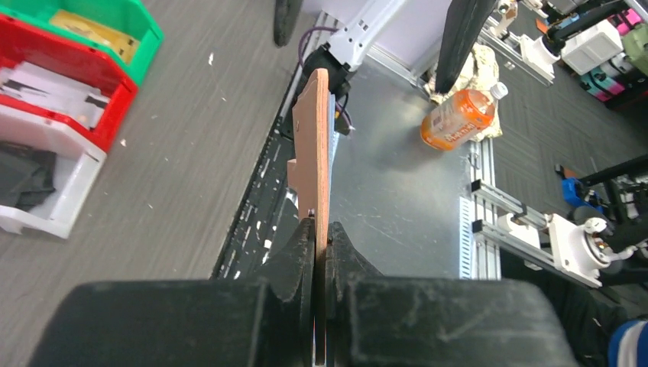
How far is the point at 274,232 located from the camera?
536 millimetres

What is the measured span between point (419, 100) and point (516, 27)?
82.5cm

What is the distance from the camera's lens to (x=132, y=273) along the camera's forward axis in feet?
1.394

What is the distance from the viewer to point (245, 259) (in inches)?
19.63

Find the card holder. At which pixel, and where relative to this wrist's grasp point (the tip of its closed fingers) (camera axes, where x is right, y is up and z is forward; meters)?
[319,153], offset (0.001, 0.030, -0.021)

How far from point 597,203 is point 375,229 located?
3183 mm

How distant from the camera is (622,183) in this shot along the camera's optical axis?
3094 mm

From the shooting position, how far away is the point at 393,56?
87.1 cm

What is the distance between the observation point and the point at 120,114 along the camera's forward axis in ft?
1.528

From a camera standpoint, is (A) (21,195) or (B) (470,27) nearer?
(B) (470,27)

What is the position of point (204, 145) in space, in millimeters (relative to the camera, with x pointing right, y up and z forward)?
(-196, 65, 540)

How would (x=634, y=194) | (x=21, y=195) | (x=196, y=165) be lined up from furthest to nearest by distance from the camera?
(x=634, y=194) > (x=196, y=165) > (x=21, y=195)

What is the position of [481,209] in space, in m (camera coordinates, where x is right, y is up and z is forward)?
(0.386, -0.058, 0.807)

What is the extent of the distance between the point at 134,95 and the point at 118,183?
0.151 m

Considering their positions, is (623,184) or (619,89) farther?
(619,89)

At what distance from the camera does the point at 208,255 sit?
47.6cm

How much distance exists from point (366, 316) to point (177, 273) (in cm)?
47.6

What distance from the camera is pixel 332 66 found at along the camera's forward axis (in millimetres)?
549
